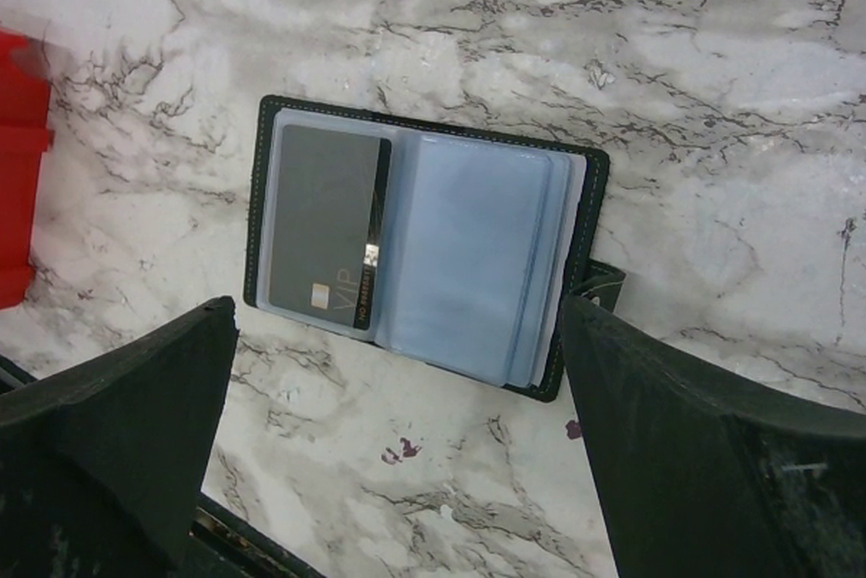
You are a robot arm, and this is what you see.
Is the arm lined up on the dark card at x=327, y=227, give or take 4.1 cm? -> no
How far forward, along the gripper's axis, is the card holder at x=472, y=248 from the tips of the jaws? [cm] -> ~6.3 cm
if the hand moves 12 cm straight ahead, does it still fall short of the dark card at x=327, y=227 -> no
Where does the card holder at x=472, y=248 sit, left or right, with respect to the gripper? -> right
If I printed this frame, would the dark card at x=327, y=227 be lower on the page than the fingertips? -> no
